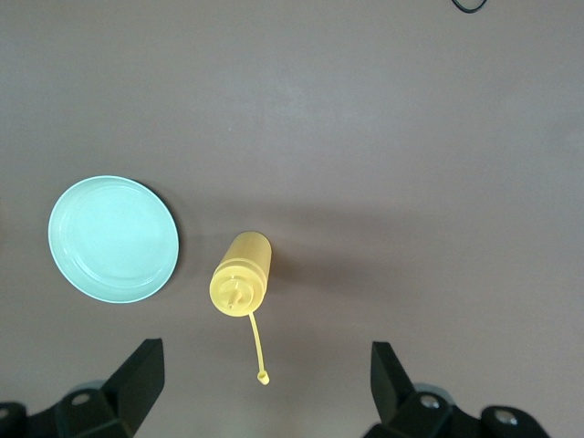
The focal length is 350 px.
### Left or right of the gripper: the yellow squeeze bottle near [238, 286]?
To reach the yellow squeeze bottle near [238, 286], the hand has to go left.

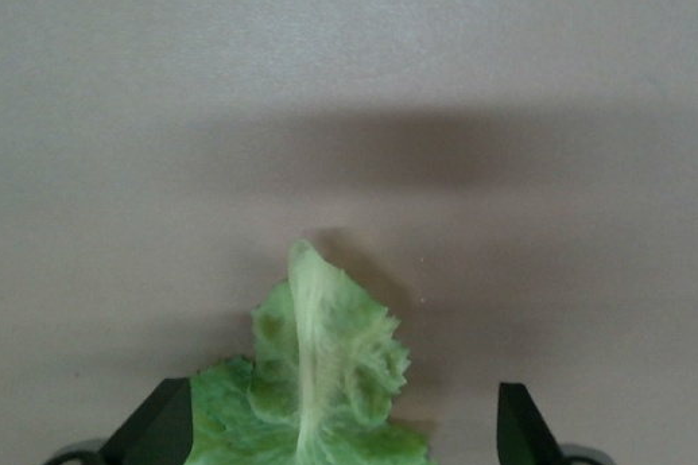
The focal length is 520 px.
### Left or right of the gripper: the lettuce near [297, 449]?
To reach the lettuce near [297, 449], the hand has to go left.

